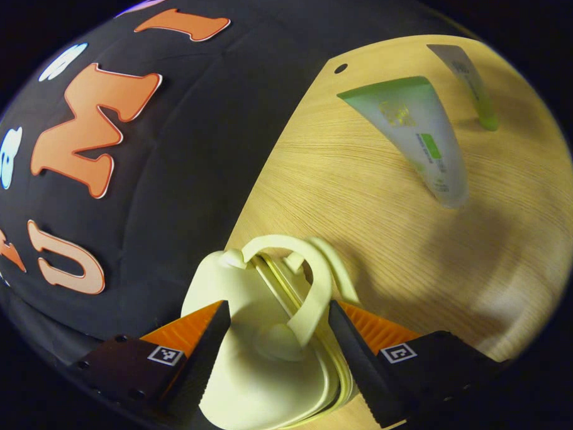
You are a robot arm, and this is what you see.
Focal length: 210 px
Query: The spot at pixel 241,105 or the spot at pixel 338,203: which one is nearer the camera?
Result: spot at pixel 338,203
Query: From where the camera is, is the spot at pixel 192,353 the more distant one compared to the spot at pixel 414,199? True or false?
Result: false
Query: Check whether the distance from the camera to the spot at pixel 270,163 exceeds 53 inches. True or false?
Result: false
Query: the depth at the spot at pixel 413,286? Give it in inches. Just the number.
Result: 6.3
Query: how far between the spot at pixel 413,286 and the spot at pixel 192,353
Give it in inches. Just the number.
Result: 7.6
